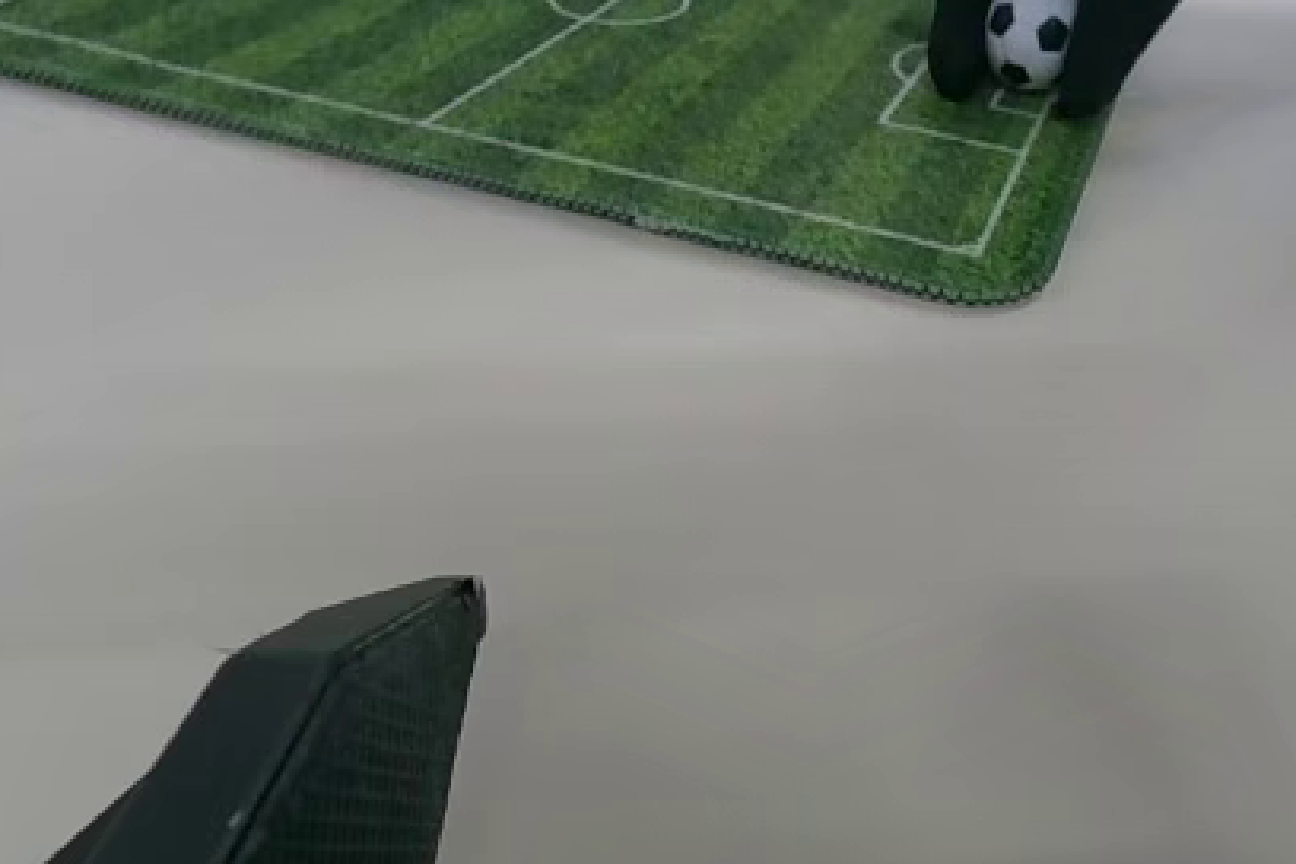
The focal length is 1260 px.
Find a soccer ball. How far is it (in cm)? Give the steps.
Position in the image: (1030, 20)
Edge pixels: (989, 22), (1070, 42)
Span in the image = √((1070 - 989)² + (42 - 22)²) = 83 px
Real span ≈ 1.7 cm
Distance from the camera = focal length · real span / span in the image = 1260 · 1.7 / 83 = 25.8 cm
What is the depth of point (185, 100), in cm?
21.9
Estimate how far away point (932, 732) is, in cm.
12.9
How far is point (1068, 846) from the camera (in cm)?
11.8
